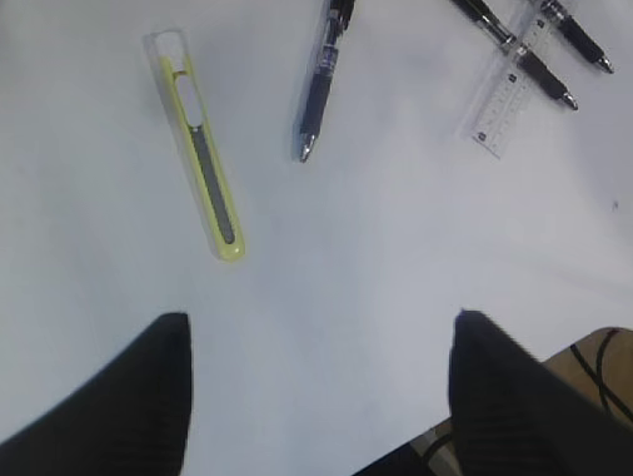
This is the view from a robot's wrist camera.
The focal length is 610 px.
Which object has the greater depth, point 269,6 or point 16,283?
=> point 269,6
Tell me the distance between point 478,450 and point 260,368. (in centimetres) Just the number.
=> 24.7
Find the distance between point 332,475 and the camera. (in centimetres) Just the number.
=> 35.4
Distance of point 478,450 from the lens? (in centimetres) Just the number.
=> 10.6
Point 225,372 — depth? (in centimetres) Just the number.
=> 33.6
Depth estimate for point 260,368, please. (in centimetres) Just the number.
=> 34.3
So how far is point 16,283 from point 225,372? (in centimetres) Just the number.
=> 11.4
